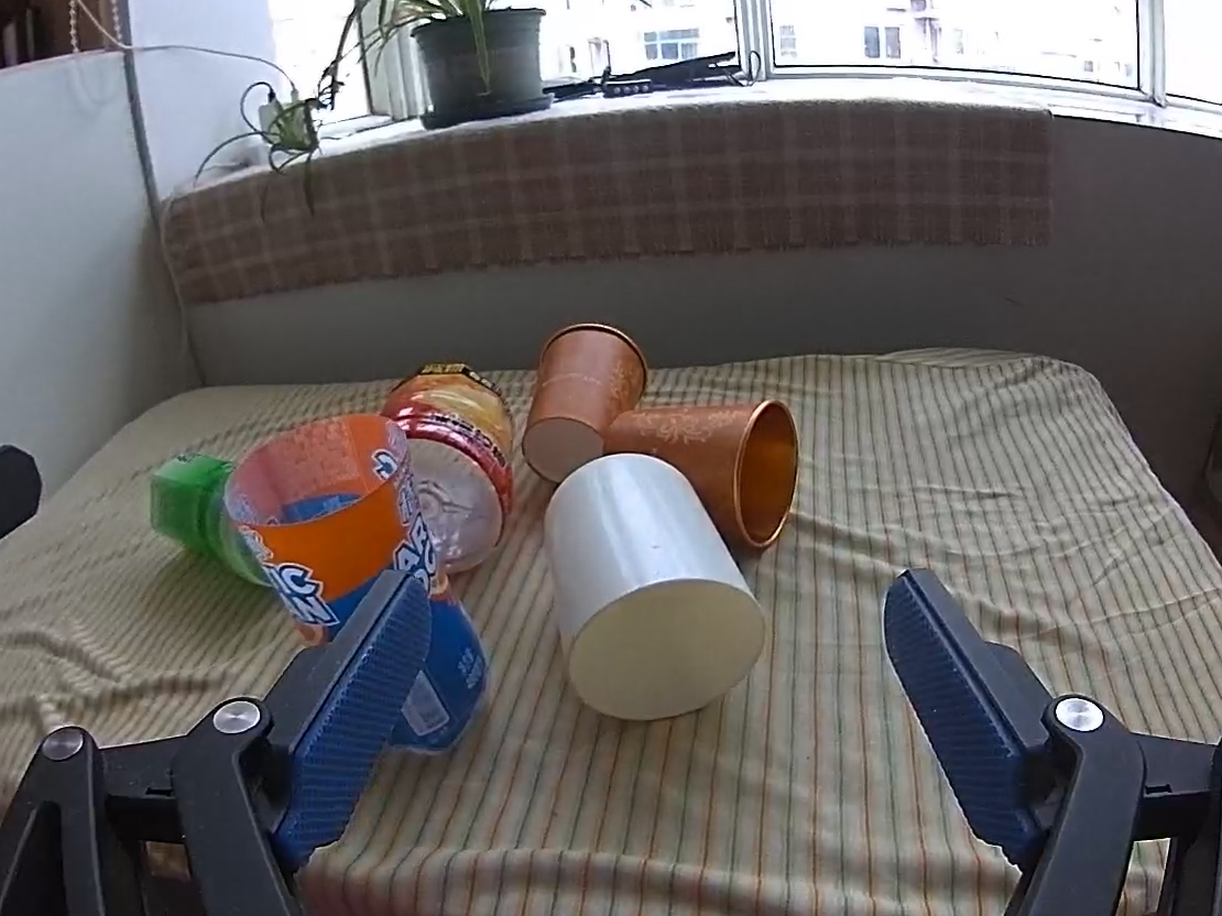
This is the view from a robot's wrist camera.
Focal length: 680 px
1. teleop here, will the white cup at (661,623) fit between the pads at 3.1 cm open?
no
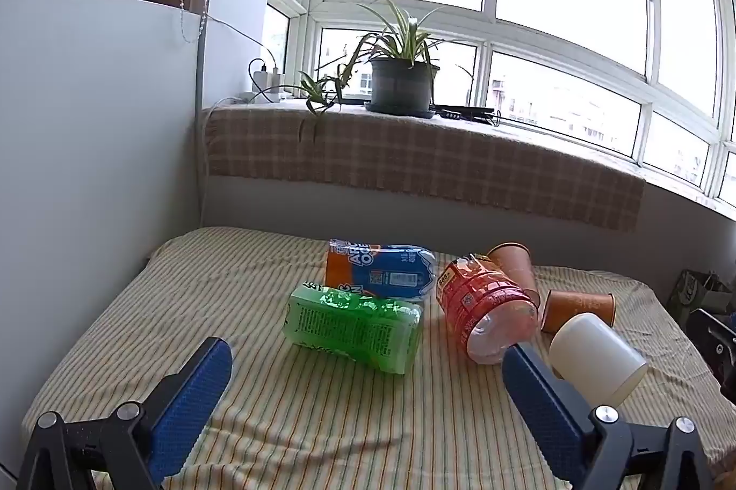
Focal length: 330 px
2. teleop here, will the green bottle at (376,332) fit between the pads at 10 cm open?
yes
